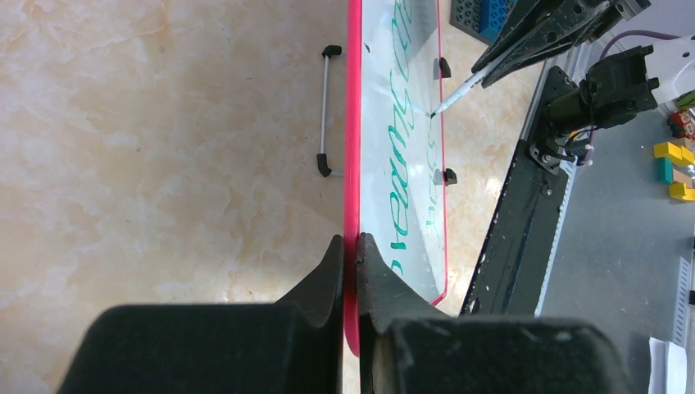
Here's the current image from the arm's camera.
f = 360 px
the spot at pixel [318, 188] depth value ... 0.387 m
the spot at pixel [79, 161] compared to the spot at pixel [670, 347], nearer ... the spot at pixel [79, 161]
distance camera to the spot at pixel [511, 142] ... 0.544 m
